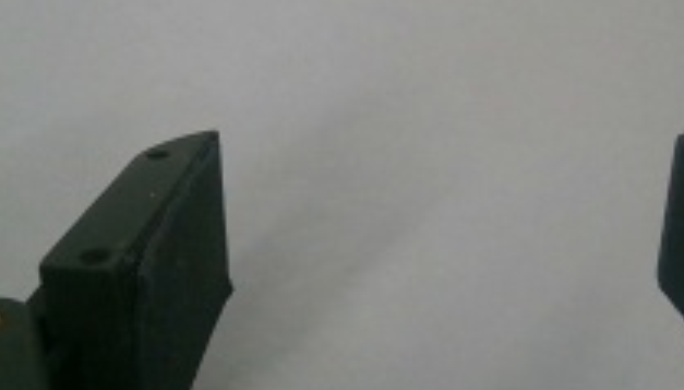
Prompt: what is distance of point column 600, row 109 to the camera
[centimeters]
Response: Point column 600, row 109 sits about 18.5 centimeters away.

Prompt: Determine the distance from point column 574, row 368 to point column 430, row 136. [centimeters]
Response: 6.1 centimeters

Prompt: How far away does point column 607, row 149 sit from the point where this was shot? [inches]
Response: I'd say 7.1 inches.

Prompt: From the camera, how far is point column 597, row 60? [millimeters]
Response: About 191 millimeters.

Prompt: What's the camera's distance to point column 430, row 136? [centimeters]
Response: That's 16.6 centimeters.

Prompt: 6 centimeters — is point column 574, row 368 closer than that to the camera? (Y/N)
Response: N

